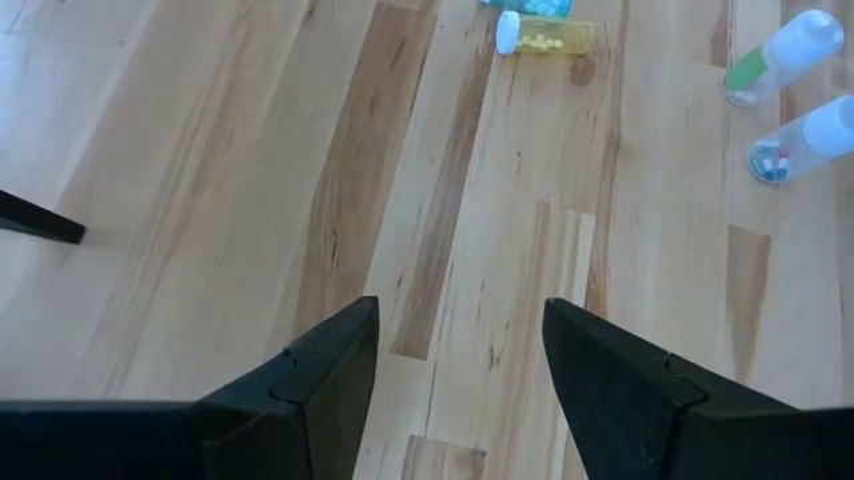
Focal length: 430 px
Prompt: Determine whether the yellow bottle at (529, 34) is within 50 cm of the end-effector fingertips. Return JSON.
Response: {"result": true}

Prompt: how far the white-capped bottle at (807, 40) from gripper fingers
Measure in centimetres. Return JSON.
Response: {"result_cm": 30.0}

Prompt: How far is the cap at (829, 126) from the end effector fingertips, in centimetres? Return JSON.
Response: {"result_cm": 27.9}

